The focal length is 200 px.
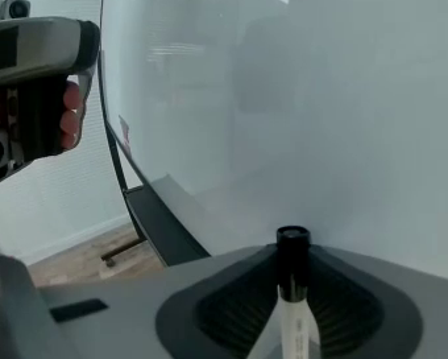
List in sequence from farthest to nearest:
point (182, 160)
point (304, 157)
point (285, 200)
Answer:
point (182, 160), point (285, 200), point (304, 157)

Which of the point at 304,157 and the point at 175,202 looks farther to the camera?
the point at 175,202

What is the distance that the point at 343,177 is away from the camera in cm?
8.4

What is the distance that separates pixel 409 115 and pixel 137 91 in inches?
14.29

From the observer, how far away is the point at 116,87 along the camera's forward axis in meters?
0.492

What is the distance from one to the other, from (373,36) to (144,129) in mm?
342

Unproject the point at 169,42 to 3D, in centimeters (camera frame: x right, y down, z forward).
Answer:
(-6.4, -13.4, 18.3)

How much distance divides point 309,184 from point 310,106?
43 millimetres

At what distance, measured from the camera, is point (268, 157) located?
12.2 centimetres

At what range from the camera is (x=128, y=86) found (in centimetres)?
37.1

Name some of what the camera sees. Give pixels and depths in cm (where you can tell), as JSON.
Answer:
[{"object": "marker", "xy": [291, 320]}, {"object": "whiteboard", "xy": [395, 35], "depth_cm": 4.1}]

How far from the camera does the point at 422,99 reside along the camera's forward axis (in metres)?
0.043

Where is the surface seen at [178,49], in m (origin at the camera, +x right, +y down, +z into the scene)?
(-0.049, -0.118, 0.170)

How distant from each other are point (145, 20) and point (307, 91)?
27.3 centimetres

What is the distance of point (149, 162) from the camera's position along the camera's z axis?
0.360m

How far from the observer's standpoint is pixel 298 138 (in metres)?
0.097

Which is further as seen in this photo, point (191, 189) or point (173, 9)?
point (191, 189)

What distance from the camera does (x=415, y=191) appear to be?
57mm
